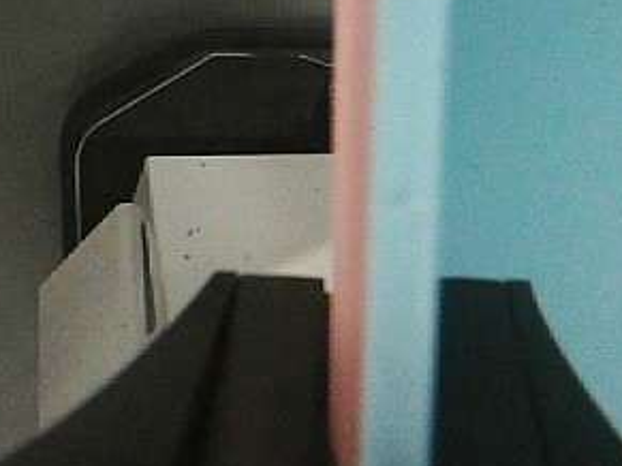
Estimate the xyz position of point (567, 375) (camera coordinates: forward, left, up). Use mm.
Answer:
(96, -23, -13)

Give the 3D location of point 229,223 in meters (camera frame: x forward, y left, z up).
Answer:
(0.842, 0.064, 0.008)

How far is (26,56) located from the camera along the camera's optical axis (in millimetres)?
1024

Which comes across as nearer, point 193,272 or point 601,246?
point 601,246

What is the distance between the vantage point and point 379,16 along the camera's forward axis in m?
0.09

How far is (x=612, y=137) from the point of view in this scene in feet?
0.59

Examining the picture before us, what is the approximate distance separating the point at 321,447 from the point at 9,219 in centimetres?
103.1

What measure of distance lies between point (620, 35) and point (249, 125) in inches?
33.01

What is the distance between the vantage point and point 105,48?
1.02 m

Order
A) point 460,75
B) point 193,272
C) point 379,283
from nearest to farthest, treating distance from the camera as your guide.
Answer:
point 379,283, point 460,75, point 193,272

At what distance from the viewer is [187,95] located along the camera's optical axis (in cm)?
100.9

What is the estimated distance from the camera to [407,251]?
92 mm

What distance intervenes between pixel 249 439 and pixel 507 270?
104mm

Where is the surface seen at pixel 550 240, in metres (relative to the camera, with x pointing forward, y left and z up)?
(0.184, -0.042, -0.001)

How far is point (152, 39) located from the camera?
102.8cm

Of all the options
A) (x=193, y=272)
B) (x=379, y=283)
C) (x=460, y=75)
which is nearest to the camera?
(x=379, y=283)

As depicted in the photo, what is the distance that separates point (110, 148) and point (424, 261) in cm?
93.1

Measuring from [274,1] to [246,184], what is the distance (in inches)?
9.31

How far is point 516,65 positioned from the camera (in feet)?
0.57

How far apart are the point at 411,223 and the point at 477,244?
0.09 m

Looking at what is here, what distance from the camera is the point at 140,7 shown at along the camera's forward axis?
3.335 ft

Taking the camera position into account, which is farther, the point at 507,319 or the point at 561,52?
the point at 561,52
